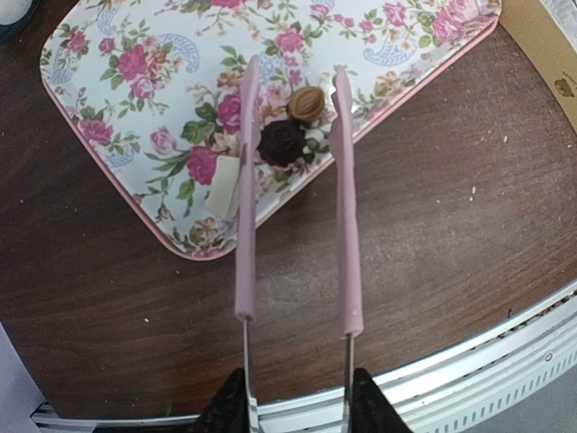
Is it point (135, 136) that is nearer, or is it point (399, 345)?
point (135, 136)

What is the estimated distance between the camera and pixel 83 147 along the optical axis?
0.598ft

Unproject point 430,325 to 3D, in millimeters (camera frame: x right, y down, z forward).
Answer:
(106, 79, 216)

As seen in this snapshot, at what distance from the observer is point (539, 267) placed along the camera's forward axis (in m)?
0.211

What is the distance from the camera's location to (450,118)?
0.186 m

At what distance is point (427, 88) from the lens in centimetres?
18.2

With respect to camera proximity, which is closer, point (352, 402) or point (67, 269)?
point (352, 402)

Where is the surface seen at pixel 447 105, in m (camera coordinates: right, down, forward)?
(0.106, -0.084, 0.184)

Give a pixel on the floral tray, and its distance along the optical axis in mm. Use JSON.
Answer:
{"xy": [117, 90], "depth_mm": 170}

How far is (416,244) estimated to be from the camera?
20.2cm

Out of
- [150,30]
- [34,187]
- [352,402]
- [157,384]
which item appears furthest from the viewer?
[157,384]

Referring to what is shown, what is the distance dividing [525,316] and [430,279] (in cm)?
12.3

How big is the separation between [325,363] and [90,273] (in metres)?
0.198

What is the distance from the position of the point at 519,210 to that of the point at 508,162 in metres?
0.041

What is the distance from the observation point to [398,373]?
224mm

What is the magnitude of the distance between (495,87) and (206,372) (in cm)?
31.9

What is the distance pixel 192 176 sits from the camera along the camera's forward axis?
0.184m

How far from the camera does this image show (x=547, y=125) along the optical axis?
0.187 metres
